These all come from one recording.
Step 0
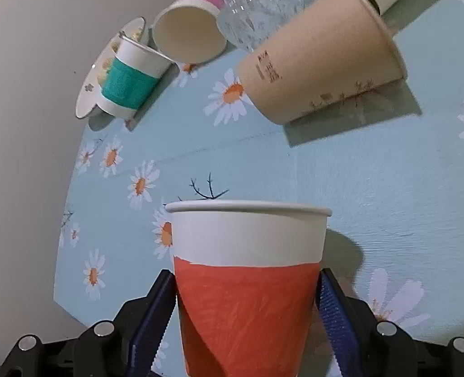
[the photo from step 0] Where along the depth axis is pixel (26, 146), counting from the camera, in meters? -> about 0.578 m
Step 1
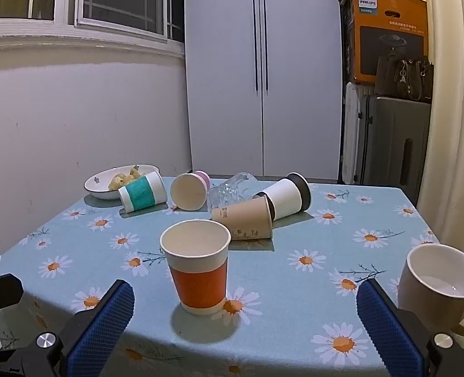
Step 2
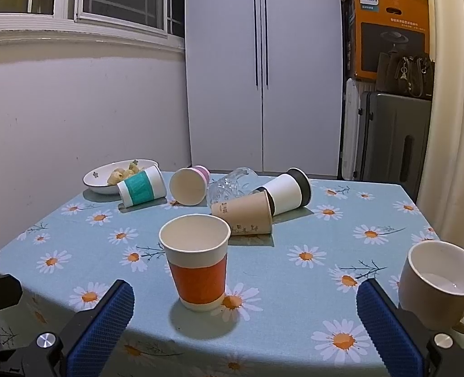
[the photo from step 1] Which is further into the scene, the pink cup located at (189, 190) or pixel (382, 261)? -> the pink cup located at (189, 190)
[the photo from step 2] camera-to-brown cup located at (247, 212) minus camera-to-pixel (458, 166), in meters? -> about -0.463 m
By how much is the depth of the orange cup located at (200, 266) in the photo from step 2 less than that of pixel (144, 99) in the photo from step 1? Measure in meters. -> 1.119 m
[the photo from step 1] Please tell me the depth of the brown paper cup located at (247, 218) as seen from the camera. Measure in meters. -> about 0.413 m
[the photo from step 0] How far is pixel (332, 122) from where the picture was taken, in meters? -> about 0.169 m
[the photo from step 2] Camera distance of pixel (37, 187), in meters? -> about 0.757 m
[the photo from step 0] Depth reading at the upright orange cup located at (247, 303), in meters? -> about 0.091 m
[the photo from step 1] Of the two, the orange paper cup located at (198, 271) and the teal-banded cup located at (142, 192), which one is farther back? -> the teal-banded cup
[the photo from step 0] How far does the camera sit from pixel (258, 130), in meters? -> about 0.205 m
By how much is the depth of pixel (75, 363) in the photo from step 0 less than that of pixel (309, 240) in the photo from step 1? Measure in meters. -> 0.375 m
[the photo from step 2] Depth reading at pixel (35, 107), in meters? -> about 0.715 m
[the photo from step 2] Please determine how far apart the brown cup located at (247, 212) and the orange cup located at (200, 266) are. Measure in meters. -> about 0.167 m
